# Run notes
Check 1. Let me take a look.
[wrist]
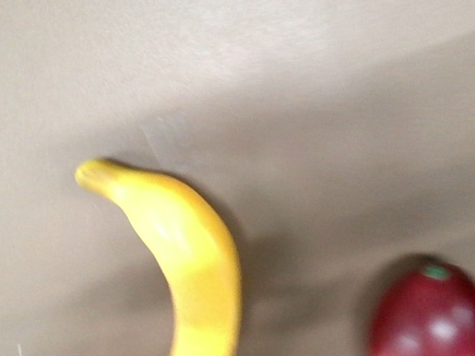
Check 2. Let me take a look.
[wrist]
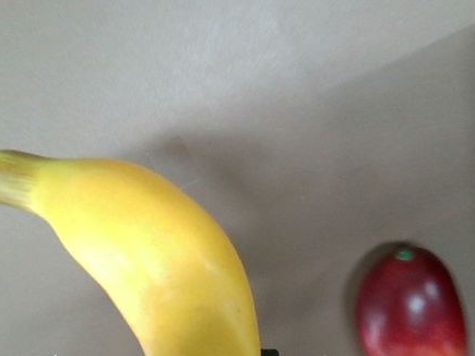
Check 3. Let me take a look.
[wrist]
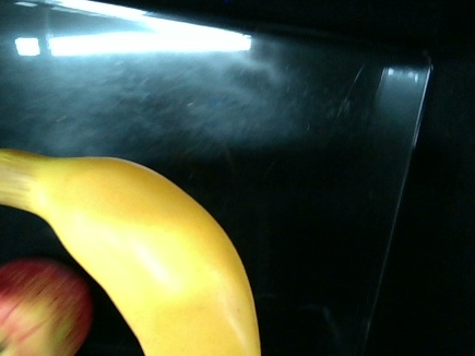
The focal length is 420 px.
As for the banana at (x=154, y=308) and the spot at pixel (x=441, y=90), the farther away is the spot at pixel (x=441, y=90).
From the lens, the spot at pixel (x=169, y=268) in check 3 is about 116 mm away.
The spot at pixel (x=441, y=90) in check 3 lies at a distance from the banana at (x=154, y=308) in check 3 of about 198 mm.
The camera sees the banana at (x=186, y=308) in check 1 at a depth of 211 mm.
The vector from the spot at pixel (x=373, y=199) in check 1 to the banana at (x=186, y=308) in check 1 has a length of 116 mm.
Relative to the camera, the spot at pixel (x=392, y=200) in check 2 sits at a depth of 266 mm.
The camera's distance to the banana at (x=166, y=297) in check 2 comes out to 104 mm.
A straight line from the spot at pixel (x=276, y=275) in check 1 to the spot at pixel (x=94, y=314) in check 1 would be 112 mm long.
